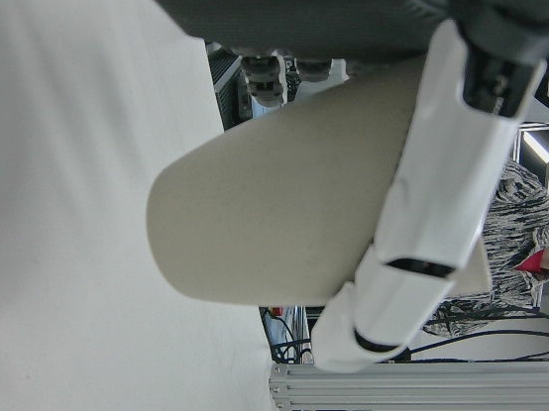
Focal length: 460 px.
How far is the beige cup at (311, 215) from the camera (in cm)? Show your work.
Physical size ≈ 5.1 cm
Edges: (270, 113), (340, 285)
Apparent size = √((340 - 270)² + (285 - 113)²) = 186 px
Depth = focal length × physical size / apparent size = 460 × 5.1 / 186 = 12.6 cm
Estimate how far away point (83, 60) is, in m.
0.274
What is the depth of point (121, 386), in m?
0.291
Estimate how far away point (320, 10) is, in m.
0.087
